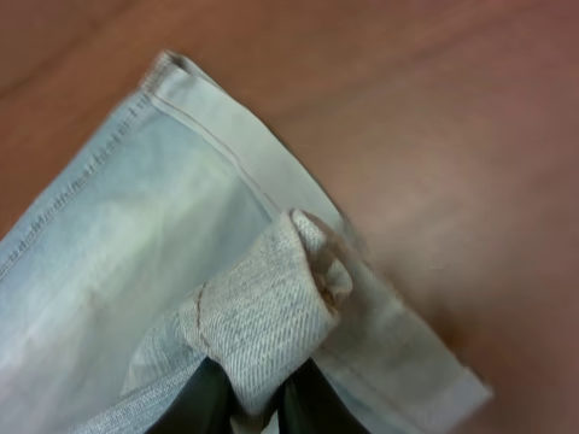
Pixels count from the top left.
Prompt: If you stretched a string from point (72, 229) straight to point (510, 220), how long would it be?
Response: 11.9 inches

Prompt: Estimate, in the real 3D scene, the distance from point (285, 94) to point (185, 65).
Response: 3.6 inches

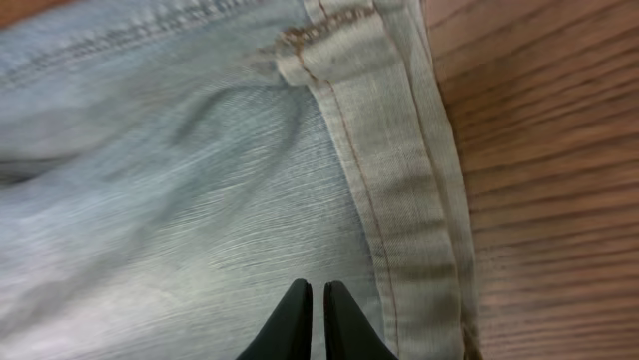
Prompt: If you stretched a string from point (225, 43) straight to point (244, 27), how long would it be?
Response: 0.5 inches

Prompt: Estimate, in the real 3D scene, the distance from point (633, 139) to point (465, 108).
Response: 2.3 inches

